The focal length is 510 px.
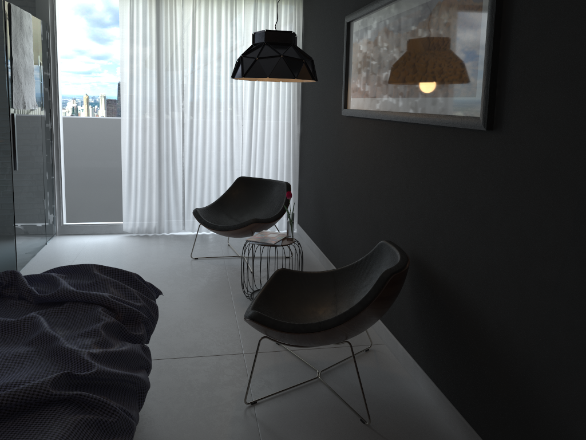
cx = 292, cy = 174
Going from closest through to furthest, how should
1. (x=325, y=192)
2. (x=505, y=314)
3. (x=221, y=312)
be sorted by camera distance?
1. (x=505, y=314)
2. (x=221, y=312)
3. (x=325, y=192)

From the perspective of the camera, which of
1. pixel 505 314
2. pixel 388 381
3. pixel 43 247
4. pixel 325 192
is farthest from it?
pixel 43 247

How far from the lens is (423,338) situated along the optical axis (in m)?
2.55

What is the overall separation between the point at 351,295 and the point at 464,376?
757 mm

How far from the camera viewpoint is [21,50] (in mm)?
4086

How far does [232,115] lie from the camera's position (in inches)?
207

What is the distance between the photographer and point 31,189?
439 cm

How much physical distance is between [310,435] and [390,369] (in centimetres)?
73

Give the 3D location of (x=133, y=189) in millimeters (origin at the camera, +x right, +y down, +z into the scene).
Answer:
(-1654, 156, 5226)

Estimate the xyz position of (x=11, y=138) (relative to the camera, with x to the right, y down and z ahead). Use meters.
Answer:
(-2.16, -0.27, 3.87)

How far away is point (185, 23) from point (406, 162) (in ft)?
10.5

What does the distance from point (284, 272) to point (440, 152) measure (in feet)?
3.74

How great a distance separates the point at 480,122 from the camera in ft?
6.52

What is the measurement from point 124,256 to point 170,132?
4.53 feet

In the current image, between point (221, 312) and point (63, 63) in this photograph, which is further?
point (63, 63)

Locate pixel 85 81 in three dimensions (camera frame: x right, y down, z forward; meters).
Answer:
(-2.09, -0.94, 5.08)

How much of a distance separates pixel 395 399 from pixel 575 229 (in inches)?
53.6

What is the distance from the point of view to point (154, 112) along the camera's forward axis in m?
5.17

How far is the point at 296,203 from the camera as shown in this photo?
219 inches

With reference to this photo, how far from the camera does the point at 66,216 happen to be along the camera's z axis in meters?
5.24

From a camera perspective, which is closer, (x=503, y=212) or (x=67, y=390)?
(x=67, y=390)

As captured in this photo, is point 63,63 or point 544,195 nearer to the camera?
point 544,195

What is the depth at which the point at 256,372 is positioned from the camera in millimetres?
2675
